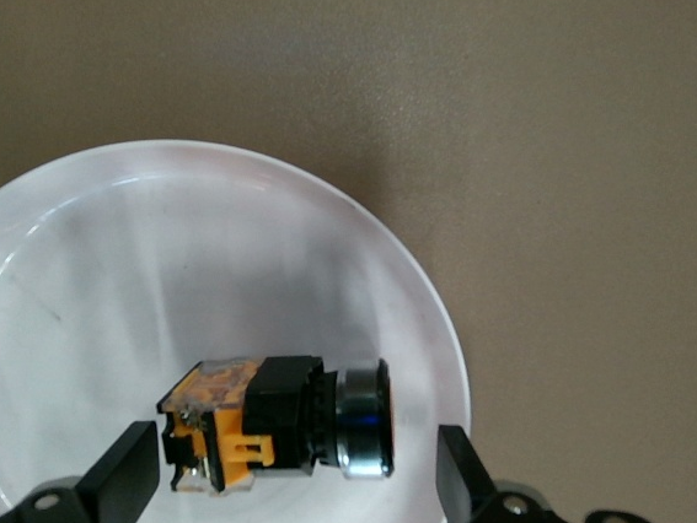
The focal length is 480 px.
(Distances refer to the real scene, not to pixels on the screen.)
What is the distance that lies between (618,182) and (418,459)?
0.389 feet

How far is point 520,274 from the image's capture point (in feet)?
0.55

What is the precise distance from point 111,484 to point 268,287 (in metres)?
0.07

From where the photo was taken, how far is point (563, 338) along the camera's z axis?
17.2cm

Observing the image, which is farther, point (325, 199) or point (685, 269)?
point (685, 269)

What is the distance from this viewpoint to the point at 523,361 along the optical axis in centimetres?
17.3

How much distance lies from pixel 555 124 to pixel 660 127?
0.04 meters

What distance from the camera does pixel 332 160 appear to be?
15.6 cm

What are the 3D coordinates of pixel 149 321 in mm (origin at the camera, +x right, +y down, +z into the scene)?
(-68, 20, 160)

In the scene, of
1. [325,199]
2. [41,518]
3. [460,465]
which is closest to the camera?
[41,518]

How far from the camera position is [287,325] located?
0.535 feet

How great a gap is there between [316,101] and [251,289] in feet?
0.21

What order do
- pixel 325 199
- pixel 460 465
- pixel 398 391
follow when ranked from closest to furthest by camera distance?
pixel 460 465 < pixel 325 199 < pixel 398 391

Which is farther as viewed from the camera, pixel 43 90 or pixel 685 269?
pixel 685 269

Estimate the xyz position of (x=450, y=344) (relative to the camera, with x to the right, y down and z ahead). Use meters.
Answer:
(0.032, 0.026, 0.152)

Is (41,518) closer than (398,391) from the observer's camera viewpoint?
Yes

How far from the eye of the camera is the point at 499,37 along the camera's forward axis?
153 mm

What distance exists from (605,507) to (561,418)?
0.04 meters

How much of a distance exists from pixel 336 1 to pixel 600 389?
16.3cm

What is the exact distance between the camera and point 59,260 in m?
0.15

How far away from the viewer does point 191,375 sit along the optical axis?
152 mm

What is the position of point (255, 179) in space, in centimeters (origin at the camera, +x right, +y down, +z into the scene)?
(-2.9, -2.6, 14.8)

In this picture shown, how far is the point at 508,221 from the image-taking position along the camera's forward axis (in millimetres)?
164
